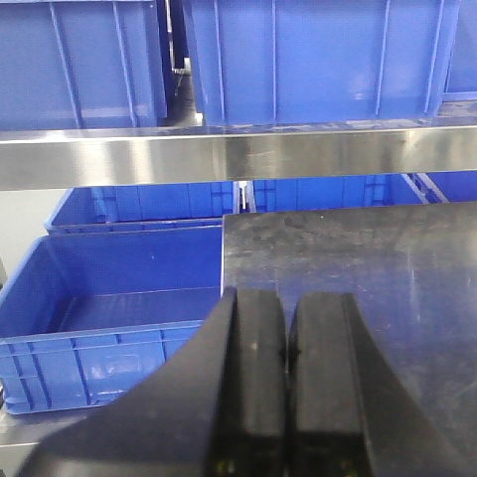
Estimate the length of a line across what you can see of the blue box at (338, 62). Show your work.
Real size ≈ 31.9 cm
Edge pixels: (192, 62), (448, 62)
Size in pixels = 448 - 192 = 256 px
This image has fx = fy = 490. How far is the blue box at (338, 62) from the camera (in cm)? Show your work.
Depth = focal length * real size / size in pixels = 490 * 31.9 / 256 = 61.1 cm
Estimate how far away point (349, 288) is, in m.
0.481
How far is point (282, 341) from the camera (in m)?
0.102
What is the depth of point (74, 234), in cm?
109.3
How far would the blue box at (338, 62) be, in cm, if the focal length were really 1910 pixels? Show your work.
Depth = focal length * real size / size in pixels = 1910 * 31.9 / 256 = 238.0 cm
